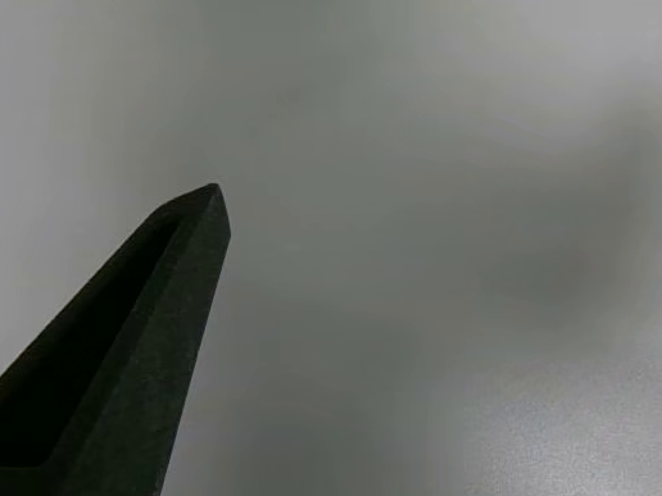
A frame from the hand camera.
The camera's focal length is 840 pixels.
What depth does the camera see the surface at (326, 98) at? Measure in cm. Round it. Around 20cm.
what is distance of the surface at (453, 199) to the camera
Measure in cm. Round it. Looks like 20cm.
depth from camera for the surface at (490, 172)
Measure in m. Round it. That's 0.20m.
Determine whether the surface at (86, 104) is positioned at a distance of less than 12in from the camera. Yes
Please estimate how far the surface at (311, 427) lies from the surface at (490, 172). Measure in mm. Straight line: 76mm.
